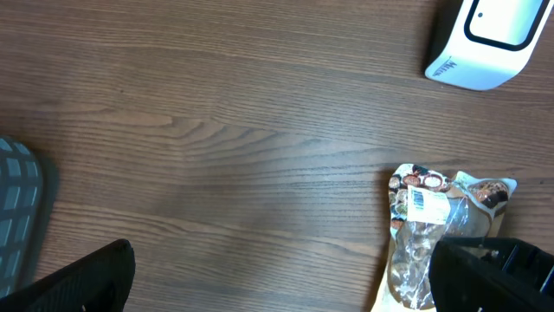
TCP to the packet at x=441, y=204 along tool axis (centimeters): 20.4
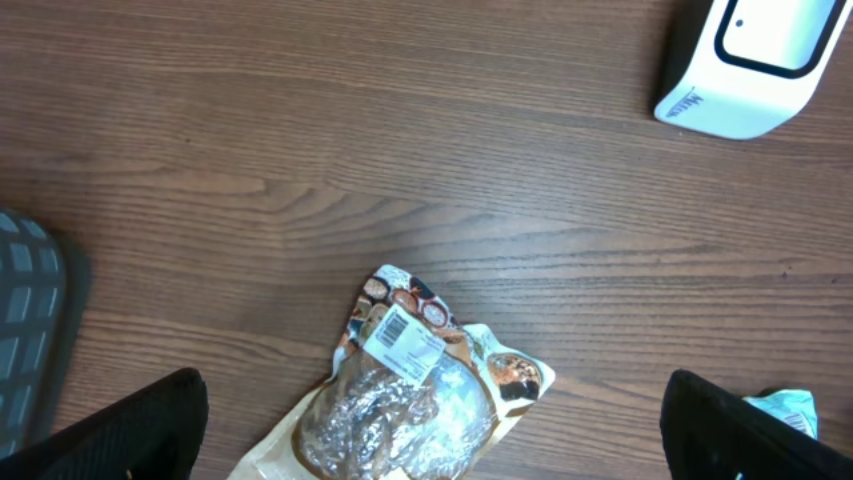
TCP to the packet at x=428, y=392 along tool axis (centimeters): 15.8
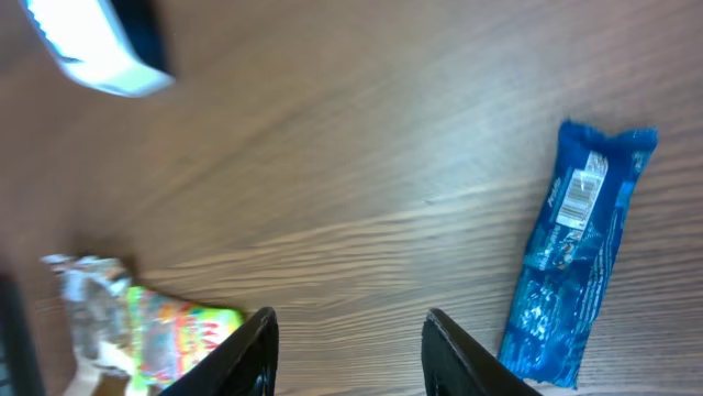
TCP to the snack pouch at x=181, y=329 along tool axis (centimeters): 23.9
